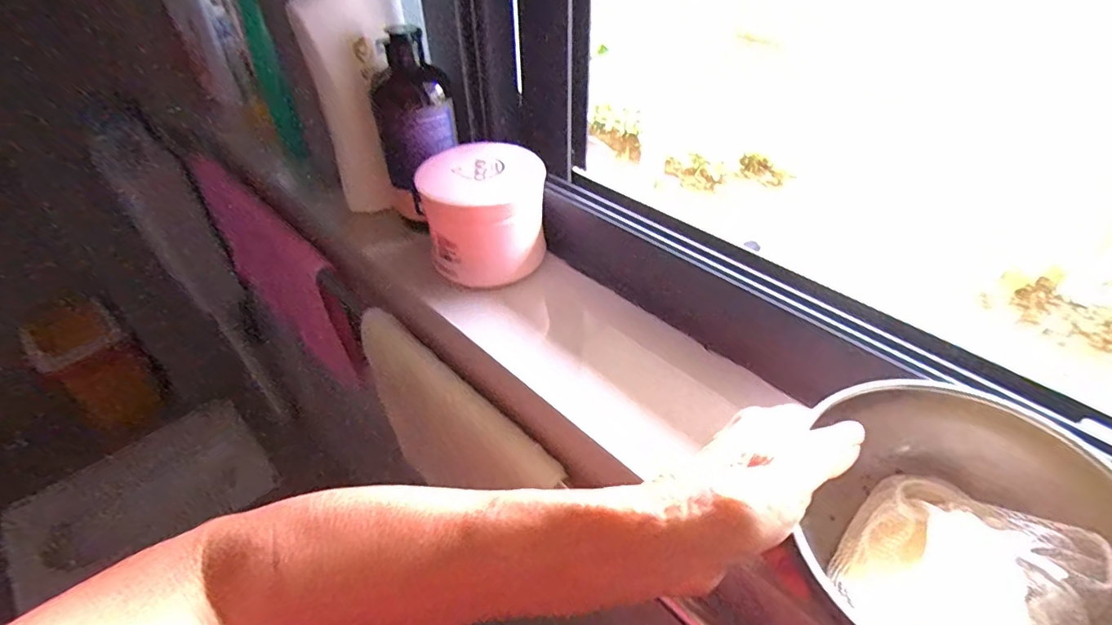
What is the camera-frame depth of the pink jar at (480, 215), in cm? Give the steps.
Opposite edges: (480, 142), (480, 288)
Physical span parallel to the image plane ≈ 12.6 cm
Apparent span = 288 − 142 = 146 px
Focal length ≈ 520 px
Depth = focal length × physical span ÷ apparent span = 520 × 12.6 ÷ 146 = 44.9 cm
